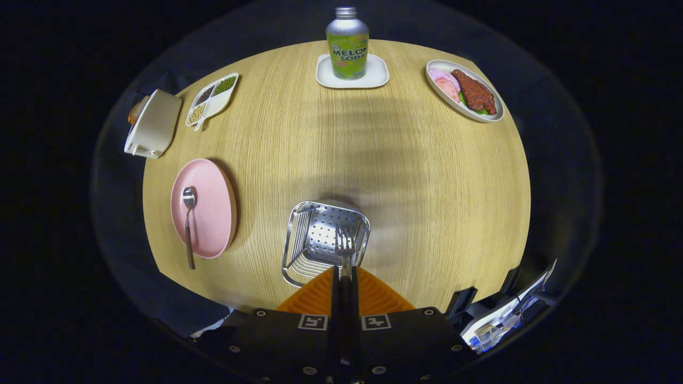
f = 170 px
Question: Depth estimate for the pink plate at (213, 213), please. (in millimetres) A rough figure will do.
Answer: ~258 mm.

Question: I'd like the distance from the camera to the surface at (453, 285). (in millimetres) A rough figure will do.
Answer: ~243 mm.

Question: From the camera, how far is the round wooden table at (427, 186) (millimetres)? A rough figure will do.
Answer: ~245 mm.

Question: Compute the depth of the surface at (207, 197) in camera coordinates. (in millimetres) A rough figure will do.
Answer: ~258 mm.

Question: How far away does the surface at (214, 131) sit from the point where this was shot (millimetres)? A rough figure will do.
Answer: ~266 mm.

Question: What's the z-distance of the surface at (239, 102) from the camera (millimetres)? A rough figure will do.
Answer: ~265 mm.

